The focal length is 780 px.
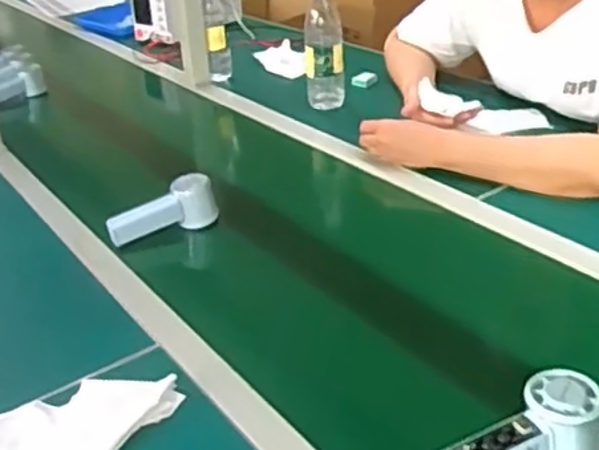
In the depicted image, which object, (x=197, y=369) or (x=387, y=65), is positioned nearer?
(x=197, y=369)

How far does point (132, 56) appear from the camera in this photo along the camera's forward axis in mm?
1807

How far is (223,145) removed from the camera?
1.657m

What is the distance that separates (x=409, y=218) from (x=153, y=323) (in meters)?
0.718

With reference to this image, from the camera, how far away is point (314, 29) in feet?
4.454

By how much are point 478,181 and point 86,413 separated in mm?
660

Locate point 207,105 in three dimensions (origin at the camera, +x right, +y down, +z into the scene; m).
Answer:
(-0.191, -0.249, 1.606)

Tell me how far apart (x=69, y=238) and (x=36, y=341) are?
6.74 inches

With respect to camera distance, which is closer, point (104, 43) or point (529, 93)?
point (529, 93)

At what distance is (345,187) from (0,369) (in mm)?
799

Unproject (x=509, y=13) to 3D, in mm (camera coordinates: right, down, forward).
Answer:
(343, -350, 1317)

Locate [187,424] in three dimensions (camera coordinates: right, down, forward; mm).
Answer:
(-104, 181, 734)

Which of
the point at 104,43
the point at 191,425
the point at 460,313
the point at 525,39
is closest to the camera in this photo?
the point at 191,425

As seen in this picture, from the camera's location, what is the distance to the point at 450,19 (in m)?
1.416

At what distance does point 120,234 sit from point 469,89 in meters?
0.754

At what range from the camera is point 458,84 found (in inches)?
58.33

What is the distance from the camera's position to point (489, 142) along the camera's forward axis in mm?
1141

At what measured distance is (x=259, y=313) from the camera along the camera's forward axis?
115.6 cm

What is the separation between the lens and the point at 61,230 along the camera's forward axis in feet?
3.534

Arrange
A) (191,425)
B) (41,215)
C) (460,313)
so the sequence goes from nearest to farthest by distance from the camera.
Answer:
1. (191,425)
2. (41,215)
3. (460,313)

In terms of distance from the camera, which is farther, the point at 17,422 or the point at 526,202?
the point at 526,202

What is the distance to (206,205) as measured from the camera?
3.503 ft

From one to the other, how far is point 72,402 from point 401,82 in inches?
34.21
